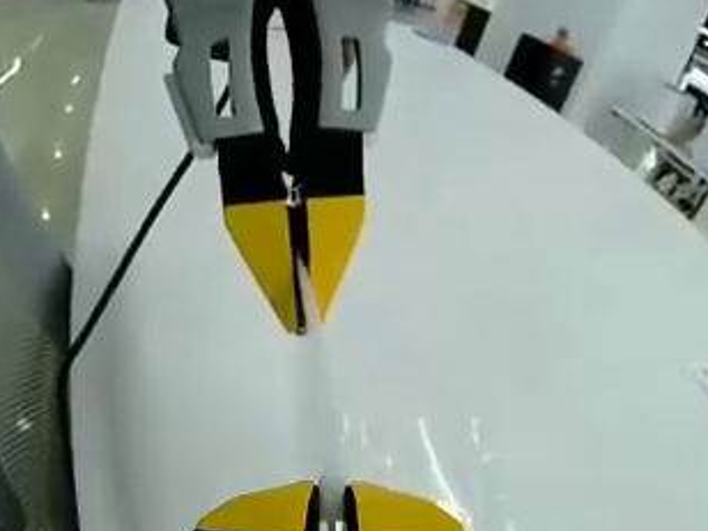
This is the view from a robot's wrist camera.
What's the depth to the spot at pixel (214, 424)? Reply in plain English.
The spot at pixel (214, 424) sits 9.7 in from the camera.
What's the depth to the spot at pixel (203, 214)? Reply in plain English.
The spot at pixel (203, 214) sits 15.1 in from the camera.
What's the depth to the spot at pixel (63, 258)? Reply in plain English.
The spot at pixel (63, 258) sits 11.7 in from the camera.
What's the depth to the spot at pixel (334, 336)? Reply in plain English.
The spot at pixel (334, 336) sits 12.9 in from the camera.
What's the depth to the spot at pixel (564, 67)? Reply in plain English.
The spot at pixel (564, 67) sits 89.9 in from the camera.
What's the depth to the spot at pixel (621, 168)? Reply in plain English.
The spot at pixel (621, 168) sits 42.5 in from the camera.
